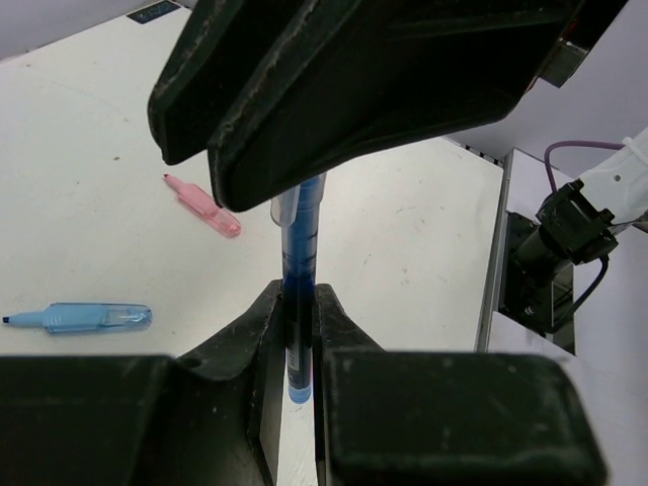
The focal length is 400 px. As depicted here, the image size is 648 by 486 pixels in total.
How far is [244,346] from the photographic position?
86 millimetres

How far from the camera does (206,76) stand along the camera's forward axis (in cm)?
6.5

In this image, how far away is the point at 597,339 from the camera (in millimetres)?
526

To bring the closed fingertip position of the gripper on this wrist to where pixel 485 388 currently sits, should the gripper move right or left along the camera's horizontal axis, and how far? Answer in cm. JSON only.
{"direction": "right", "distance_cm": 2.0}

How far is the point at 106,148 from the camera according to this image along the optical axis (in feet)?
1.576

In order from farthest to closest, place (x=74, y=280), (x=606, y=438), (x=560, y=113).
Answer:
(x=560, y=113) > (x=606, y=438) > (x=74, y=280)

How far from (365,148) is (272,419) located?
0.061 m

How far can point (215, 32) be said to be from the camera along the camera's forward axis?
63 mm

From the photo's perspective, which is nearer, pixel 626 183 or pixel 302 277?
pixel 302 277

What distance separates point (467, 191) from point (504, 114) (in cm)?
57.2

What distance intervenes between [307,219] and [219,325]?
0.308 m

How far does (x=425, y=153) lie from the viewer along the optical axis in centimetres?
66.5

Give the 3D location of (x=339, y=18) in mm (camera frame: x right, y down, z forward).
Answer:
(3, -32, 56)

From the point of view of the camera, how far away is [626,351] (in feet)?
1.727

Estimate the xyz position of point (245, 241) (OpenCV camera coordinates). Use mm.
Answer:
(-81, -6, 457)

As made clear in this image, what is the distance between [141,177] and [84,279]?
0.480 feet

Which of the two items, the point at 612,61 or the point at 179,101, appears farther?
the point at 612,61

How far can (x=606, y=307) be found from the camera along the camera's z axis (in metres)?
0.567

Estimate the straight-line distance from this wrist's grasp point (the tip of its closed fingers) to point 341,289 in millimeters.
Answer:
310

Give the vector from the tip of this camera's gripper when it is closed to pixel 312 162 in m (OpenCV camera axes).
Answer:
(0.005, -0.032, -0.075)

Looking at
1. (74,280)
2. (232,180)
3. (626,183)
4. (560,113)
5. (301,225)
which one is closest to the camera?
(232,180)

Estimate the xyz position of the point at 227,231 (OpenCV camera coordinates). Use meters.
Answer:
(-0.101, -0.017, 0.454)

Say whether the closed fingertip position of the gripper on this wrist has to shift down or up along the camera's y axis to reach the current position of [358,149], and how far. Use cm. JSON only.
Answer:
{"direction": "up", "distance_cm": 3.7}

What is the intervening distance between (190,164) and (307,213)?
1.432 feet

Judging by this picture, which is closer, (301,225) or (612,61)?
(301,225)

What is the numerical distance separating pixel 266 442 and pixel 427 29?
0.265 ft

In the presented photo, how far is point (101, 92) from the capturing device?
53.6cm
